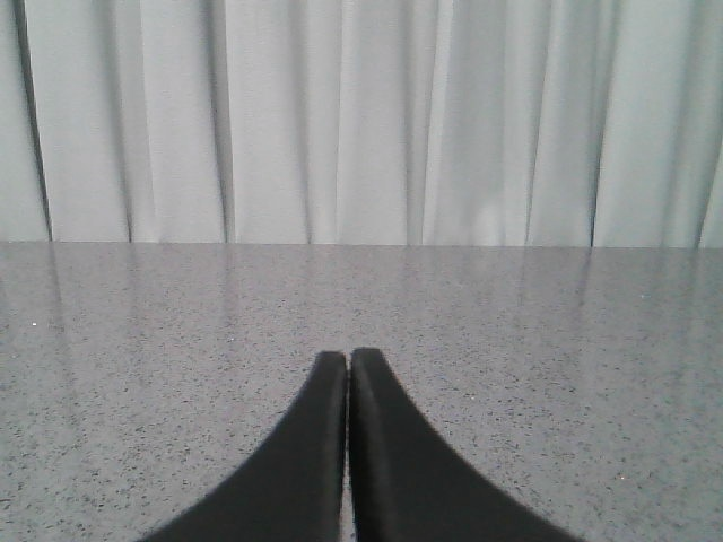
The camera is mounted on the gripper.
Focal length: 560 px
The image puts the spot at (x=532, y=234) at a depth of 0.79 meters.
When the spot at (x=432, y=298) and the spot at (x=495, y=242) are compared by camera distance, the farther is the spot at (x=495, y=242).
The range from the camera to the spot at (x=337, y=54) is 0.73 meters.
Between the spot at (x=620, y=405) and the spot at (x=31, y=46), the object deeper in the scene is the spot at (x=31, y=46).
